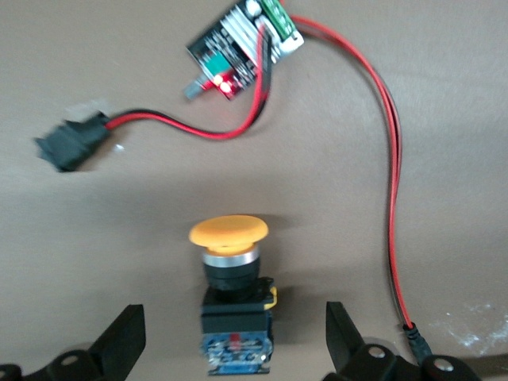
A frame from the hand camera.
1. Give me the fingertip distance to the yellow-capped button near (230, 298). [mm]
about 13 millimeters
